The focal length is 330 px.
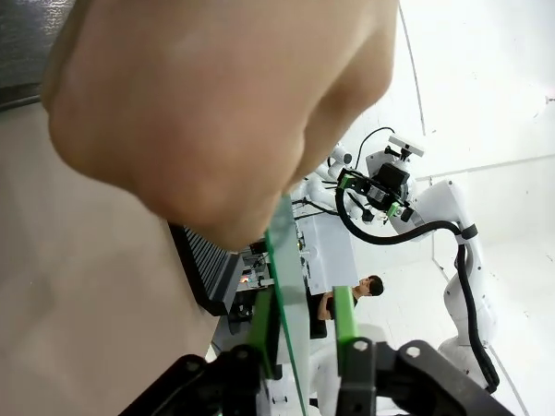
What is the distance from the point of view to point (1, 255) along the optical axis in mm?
190

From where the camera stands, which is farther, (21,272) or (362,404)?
(21,272)

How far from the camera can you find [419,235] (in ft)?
2.22

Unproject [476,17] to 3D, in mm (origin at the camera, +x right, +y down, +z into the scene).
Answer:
(2663, -2587, 3409)

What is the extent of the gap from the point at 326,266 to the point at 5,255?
2.55 metres

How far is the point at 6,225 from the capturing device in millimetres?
202

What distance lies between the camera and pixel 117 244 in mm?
357

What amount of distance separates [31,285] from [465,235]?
2.564 feet

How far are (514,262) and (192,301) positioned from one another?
524.4 centimetres

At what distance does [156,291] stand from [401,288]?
4.69 m

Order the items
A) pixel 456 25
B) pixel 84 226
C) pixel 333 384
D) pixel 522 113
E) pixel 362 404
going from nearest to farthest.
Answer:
pixel 362 404 < pixel 84 226 < pixel 333 384 < pixel 456 25 < pixel 522 113

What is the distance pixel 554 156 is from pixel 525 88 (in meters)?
1.27

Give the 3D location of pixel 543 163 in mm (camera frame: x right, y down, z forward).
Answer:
(4211, -734, 4078)

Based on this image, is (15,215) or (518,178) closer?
(15,215)

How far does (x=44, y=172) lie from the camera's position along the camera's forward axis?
0.26 metres

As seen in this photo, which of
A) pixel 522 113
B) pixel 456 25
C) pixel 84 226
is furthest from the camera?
pixel 522 113

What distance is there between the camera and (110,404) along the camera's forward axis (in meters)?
0.27

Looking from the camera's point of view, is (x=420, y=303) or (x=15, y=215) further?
(x=420, y=303)

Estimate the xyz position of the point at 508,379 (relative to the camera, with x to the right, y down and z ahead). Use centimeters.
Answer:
(241.9, 177.0, 255.9)

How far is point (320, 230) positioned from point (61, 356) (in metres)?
2.59

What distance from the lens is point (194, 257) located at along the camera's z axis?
1.724 ft

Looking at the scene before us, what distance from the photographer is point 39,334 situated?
0.21 meters

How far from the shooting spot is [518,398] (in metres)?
2.31
